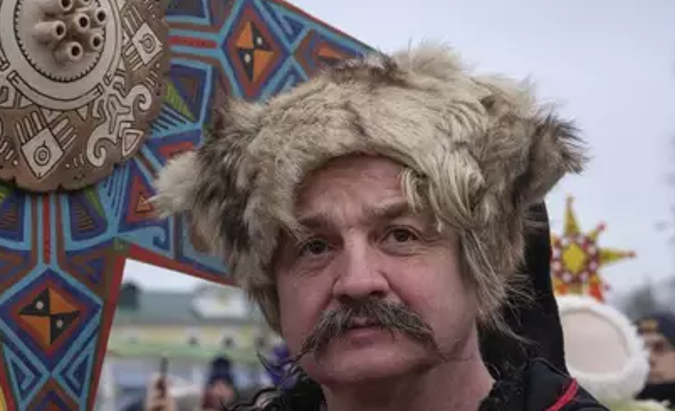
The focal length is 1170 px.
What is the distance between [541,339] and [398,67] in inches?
21.7

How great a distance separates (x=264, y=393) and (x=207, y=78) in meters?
0.73

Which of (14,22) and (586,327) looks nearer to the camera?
(14,22)

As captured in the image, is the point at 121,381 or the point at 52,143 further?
the point at 121,381

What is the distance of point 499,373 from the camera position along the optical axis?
2.04 metres

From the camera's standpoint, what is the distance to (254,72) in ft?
8.56

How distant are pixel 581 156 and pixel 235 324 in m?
33.3

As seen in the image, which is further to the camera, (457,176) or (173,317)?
(173,317)

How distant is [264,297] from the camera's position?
6.62 ft

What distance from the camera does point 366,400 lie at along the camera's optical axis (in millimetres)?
1812

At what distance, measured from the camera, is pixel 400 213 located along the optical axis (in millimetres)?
1761

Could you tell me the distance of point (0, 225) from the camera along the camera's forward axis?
222 centimetres

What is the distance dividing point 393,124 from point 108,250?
831 mm

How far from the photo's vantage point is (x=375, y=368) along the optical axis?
173cm

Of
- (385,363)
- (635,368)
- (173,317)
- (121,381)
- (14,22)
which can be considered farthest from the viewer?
(173,317)

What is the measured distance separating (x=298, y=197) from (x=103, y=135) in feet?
2.24

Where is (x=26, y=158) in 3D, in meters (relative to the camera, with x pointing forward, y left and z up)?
(2.24, 0.60, 0.09)

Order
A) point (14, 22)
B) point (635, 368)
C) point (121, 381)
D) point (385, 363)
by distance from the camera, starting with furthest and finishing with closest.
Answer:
1. point (121, 381)
2. point (635, 368)
3. point (14, 22)
4. point (385, 363)

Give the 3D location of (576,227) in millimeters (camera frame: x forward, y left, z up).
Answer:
(4911, -984, -91)

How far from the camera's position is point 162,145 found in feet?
8.13

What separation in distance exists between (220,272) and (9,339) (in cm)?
48

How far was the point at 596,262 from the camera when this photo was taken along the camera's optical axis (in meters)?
4.78

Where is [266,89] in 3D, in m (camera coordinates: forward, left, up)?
(2.61, 0.16, 0.26)
